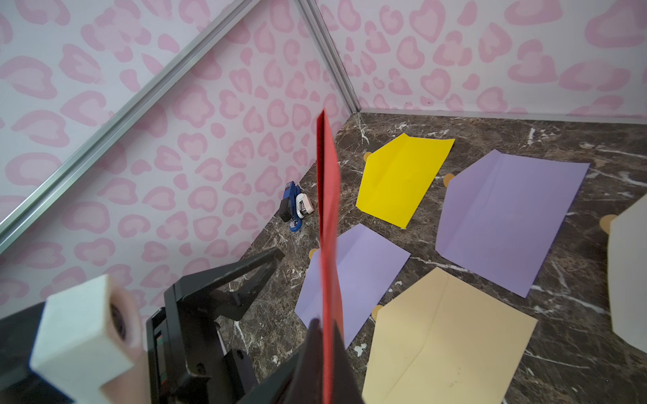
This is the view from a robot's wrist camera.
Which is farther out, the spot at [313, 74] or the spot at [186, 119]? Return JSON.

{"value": "spot at [313, 74]"}

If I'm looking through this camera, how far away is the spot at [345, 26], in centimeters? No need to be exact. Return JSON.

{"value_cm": 58}

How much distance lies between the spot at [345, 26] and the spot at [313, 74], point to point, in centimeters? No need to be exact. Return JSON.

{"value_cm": 14}

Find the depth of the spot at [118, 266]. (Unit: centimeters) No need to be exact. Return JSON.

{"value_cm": 53}

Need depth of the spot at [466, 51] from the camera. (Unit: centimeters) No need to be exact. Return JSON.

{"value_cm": 44}

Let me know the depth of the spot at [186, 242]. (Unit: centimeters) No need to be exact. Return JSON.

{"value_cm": 60}

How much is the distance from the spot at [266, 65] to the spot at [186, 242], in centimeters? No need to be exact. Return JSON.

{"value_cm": 48}

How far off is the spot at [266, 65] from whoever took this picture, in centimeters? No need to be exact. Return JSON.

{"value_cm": 59}

